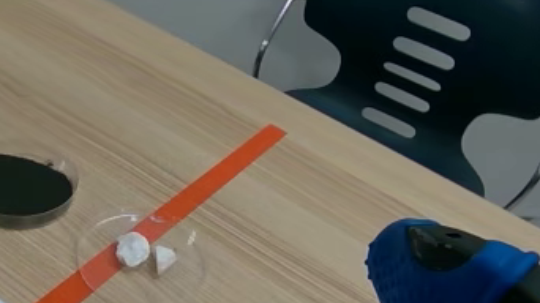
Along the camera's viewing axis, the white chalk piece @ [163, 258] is 0.428 m out.
